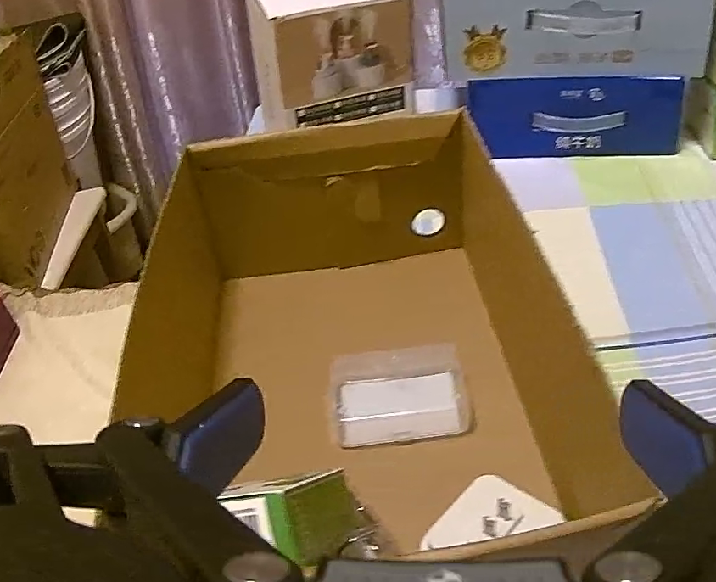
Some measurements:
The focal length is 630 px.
Tell me if the point at (x=29, y=355) is farther away than the point at (x=96, y=113). (yes/no) no
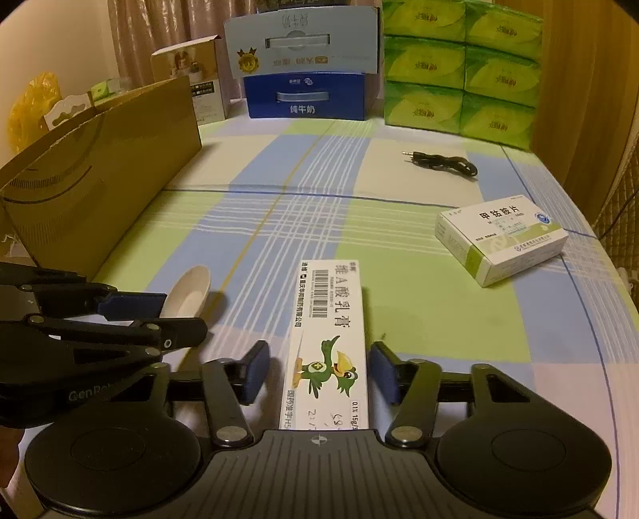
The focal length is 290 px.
Tell me if the point at (x=267, y=63) is farther away than the point at (x=553, y=209). (yes/no) yes
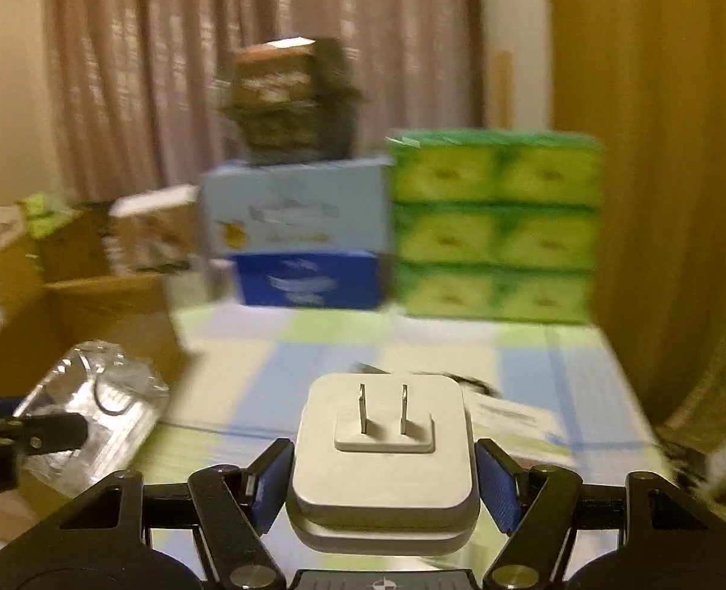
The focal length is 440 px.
Tell me if the point at (x=498, y=67) is farther away than the point at (x=276, y=294). (yes/no) yes
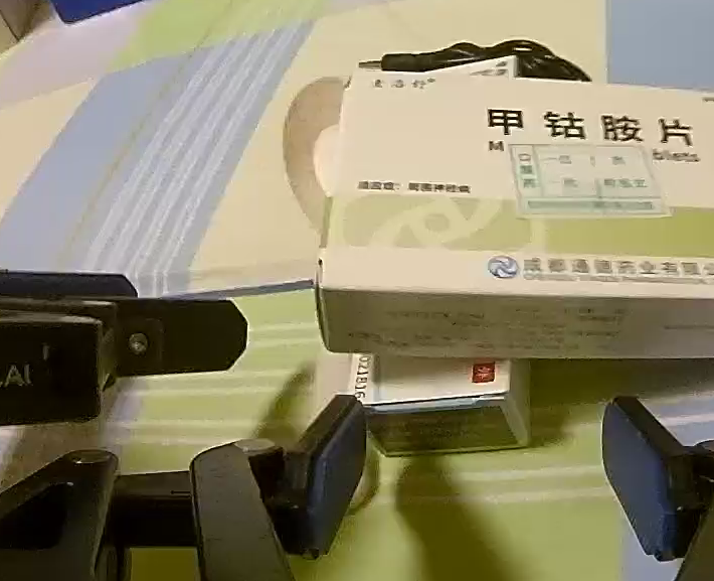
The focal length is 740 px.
Tell me if the point at (x=301, y=247) is farther away than the point at (x=364, y=35). (yes/no) no
